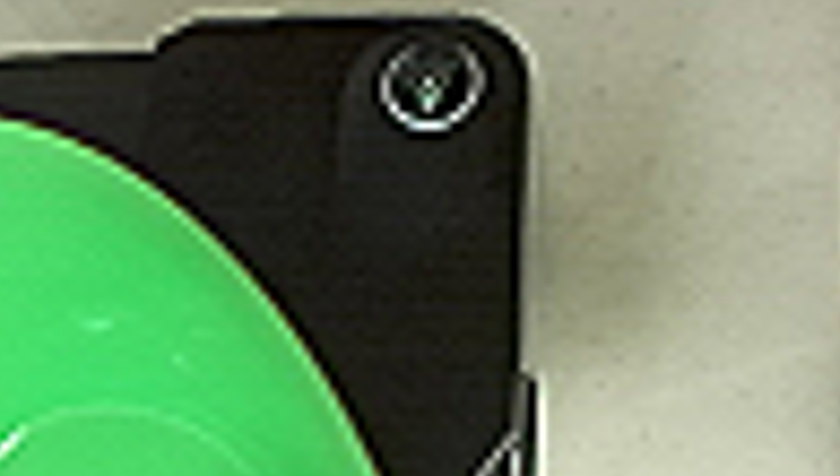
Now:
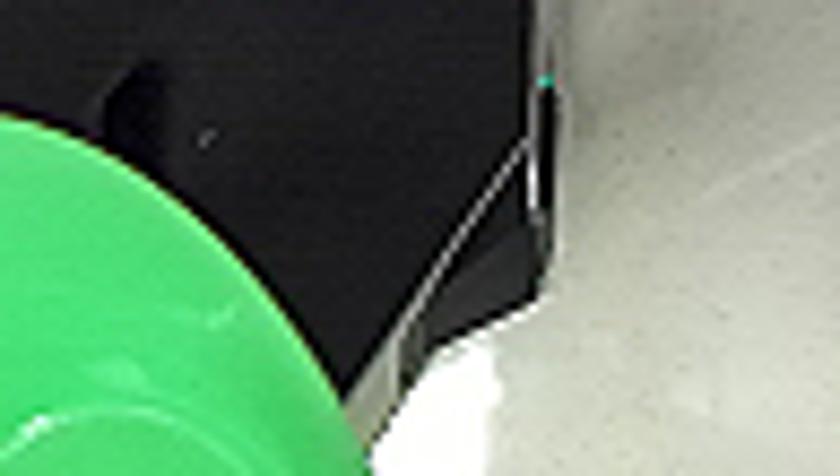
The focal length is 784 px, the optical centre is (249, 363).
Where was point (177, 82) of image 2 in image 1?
hidden
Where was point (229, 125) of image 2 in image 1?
hidden
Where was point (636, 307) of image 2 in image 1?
out of view
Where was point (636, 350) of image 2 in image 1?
out of view
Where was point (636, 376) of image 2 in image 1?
out of view
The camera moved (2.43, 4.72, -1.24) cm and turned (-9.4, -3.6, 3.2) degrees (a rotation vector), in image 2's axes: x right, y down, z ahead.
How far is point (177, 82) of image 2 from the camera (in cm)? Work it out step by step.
Match in image 1: hidden, so can't triangulate
Depth by eye ≈ 43.8 cm
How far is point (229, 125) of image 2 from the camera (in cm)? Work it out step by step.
Match in image 1: hidden, so can't triangulate
Depth by eye ≈ 42.8 cm
